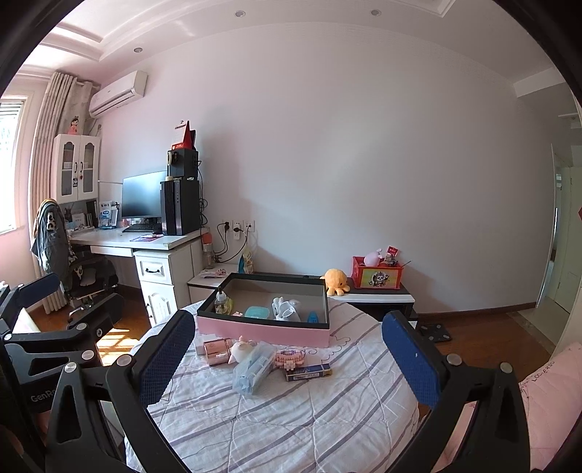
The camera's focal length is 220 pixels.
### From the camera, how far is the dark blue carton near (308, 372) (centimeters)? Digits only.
34.1

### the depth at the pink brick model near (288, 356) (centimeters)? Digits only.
36.5

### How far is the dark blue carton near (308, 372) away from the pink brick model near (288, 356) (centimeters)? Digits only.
4.6

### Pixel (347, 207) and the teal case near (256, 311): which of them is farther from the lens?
pixel (347, 207)

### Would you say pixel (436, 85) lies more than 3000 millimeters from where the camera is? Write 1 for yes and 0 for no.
0

